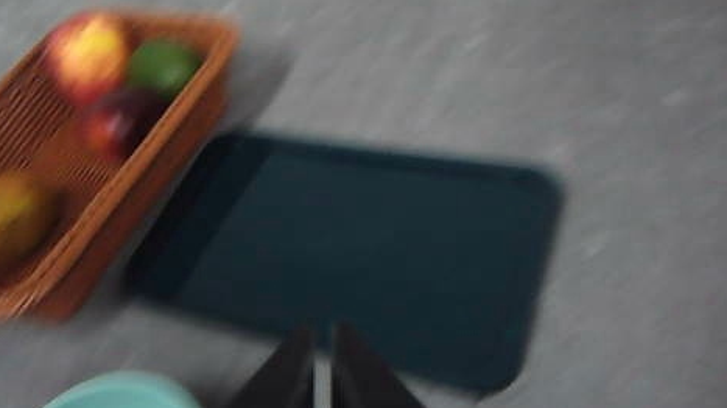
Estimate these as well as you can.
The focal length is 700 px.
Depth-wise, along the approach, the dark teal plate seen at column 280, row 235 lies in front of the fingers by 0.323 m.
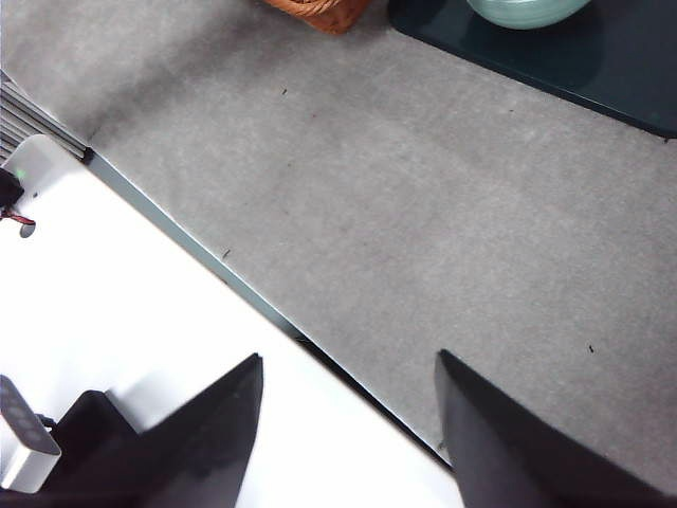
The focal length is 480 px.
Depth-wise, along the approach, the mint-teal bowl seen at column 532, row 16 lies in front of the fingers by 0.259 m.
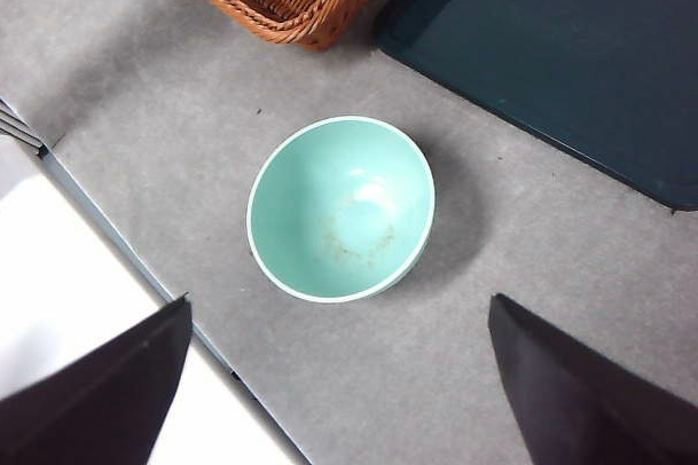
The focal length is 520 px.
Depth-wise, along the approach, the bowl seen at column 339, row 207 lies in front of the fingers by 0.234 m.
